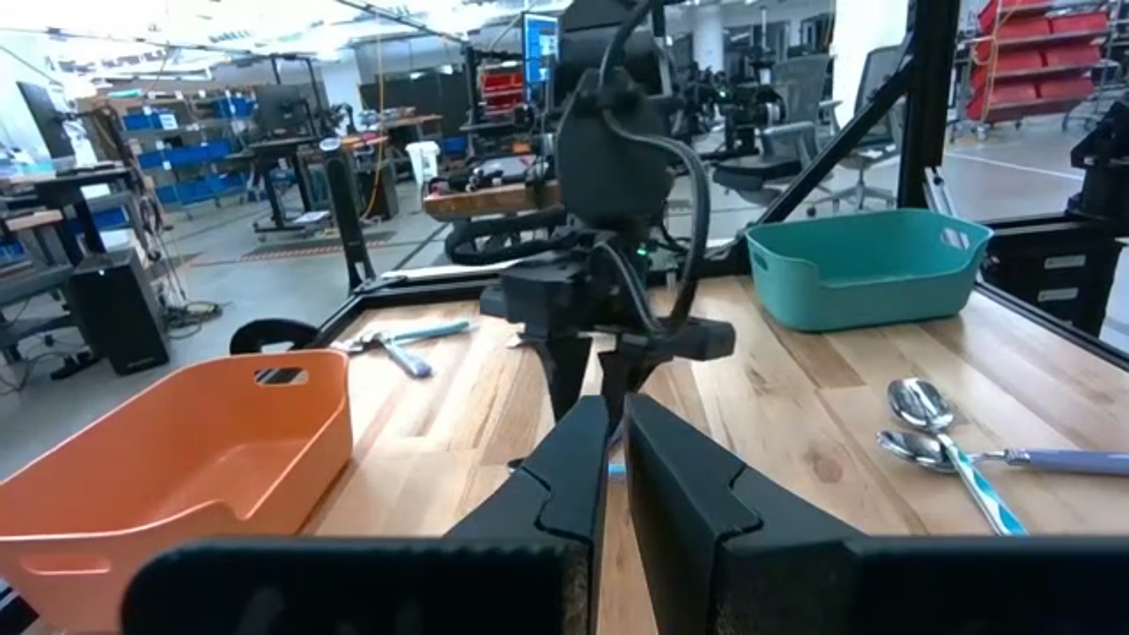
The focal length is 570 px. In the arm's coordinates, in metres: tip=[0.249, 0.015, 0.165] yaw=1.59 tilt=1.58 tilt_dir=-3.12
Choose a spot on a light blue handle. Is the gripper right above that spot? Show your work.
Light blue handle: pixel (1006, 521)
Where the gripper would land: below the image
Gap right in the image ≈ 0.199 m
Gap up in the image ≈ 0.149 m
Image right, in the arm's axes = (cos(yaw), sin(yaw)) = (cos(1.59), sin(1.59)) = (-0.019, 1.000)
Image up, in the arm's axes = (-sin(yaw), cos(yaw)) = (-1.000, -0.019)
Move = gap right * image right + gap up * image up = 0.199 * (-0.019, 1.000) + 0.149 * (-1.000, -0.019) = (-0.153, 0.196) m
Target = tip + move = (0.249, 0.015) + (-0.153, 0.196) = (0.096, 0.211) m
Length of the move = sqrt((-0.153)^2 + 0.196^2) = 0.249 m
Lined up (within 0.02 m)? 0.249 >= 0.02, so no
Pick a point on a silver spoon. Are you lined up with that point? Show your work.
Silver spoon: pixel (919, 404)
Where the gripper would land: below the image
Gap right in the image ≈ 0.214 m
Gap up in the image ≈ 0.257 m
Image right, in the arm's axes = (cos(yaw), sin(yaw)) = (cos(1.59), sin(1.59)) = (-0.019, 1.000)
Image up, in the arm's axes = (-sin(yaw), cos(yaw)) = (-1.000, -0.019)
Move = gap right * image right + gap up * image up = 0.214 * (-0.019, 1.000) + 0.257 * (-1.000, -0.019) = (-0.261, 0.209) m
Target = tip + move = (0.249, 0.015) + (-0.261, 0.209) = (-0.012, 0.224) m
Length of the move = sqrt((-0.261)^2 + 0.209^2) = 0.334 m
Lined up (within 0.02 m)? 0.334 >= 0.02, so no
